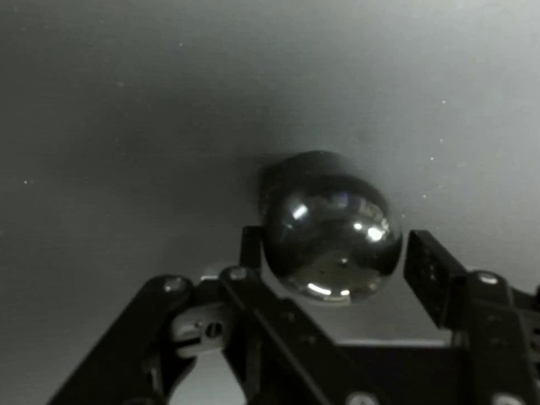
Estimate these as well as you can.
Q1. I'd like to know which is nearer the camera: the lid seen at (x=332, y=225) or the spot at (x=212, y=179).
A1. lid seen at (x=332, y=225)

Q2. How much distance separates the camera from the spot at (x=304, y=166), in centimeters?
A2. 16.6

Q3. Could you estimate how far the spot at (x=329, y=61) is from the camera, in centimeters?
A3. 16.7

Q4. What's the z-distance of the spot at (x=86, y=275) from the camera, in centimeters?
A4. 19.4

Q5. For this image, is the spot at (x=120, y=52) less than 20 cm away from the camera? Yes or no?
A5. yes

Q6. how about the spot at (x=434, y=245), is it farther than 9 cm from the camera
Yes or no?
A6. yes

